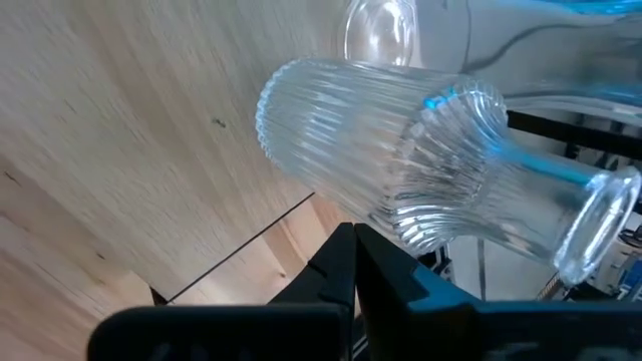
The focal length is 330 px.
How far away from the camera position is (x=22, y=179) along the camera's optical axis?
0.363 ft

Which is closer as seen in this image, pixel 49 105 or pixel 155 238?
pixel 49 105

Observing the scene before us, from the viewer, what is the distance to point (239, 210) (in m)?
0.164

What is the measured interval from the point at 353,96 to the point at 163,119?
7.6 centimetres

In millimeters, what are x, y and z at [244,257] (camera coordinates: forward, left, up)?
(229, 58, -53)

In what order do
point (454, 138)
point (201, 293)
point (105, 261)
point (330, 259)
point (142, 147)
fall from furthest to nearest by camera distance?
point (201, 293), point (105, 261), point (142, 147), point (454, 138), point (330, 259)

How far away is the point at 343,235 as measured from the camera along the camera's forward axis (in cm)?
9.2

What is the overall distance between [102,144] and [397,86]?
10.9cm

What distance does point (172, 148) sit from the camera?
0.135 m

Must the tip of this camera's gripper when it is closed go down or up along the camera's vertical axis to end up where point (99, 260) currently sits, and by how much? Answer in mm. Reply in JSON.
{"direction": "down", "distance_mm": 24}

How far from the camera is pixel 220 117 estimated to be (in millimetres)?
142

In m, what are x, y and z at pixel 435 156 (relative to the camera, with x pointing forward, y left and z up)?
(0.101, -0.034, 0.008)

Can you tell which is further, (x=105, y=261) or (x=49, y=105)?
(x=105, y=261)

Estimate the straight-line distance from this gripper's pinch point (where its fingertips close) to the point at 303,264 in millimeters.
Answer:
166

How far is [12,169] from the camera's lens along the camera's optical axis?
108 mm

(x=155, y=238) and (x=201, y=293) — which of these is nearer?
(x=155, y=238)

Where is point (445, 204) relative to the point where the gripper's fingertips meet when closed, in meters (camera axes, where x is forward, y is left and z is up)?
(-0.001, -0.029, 0.011)

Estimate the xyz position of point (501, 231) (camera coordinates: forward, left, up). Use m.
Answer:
(0.105, -0.056, -0.016)

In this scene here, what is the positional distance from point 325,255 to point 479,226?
60mm

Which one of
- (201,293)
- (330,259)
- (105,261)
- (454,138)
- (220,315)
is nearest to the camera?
(220,315)

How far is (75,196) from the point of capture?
4.76 inches

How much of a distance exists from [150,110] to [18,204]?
3.27 inches

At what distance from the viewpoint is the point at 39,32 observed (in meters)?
0.101

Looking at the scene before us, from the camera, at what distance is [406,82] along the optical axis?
107mm

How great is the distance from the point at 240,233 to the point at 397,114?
10.6cm

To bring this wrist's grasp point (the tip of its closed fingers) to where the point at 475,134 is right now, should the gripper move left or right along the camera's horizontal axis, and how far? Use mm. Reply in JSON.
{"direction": "right", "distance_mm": 37}

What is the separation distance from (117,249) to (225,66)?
0.089 metres
